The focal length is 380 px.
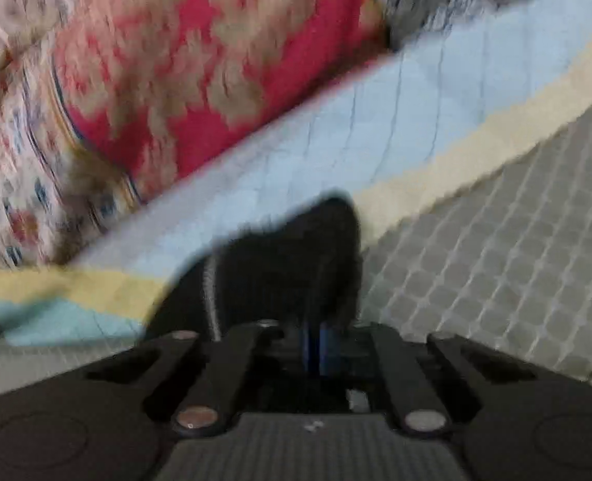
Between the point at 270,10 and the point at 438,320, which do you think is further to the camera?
the point at 270,10

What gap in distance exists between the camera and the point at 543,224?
0.14 meters

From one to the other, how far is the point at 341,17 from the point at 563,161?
26.4 centimetres

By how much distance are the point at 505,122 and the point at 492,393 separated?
166 millimetres

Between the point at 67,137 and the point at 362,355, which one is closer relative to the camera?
the point at 362,355

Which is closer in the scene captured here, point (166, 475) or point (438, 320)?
point (166, 475)

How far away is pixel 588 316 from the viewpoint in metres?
0.12

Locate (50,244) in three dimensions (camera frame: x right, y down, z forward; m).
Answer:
(-0.305, 0.011, 0.410)

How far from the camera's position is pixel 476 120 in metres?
0.19

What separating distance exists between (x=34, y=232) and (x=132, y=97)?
0.758 ft

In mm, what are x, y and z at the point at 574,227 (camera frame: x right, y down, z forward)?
(115, -3, 130)

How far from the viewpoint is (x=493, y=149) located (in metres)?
0.17

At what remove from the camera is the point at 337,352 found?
3.71 inches

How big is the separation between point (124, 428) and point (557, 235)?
0.16 meters

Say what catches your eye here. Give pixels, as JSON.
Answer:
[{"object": "black pants", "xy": [289, 266]}]

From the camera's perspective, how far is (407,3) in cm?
31.7

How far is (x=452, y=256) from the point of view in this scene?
158 millimetres

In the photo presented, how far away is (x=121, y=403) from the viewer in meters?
0.06
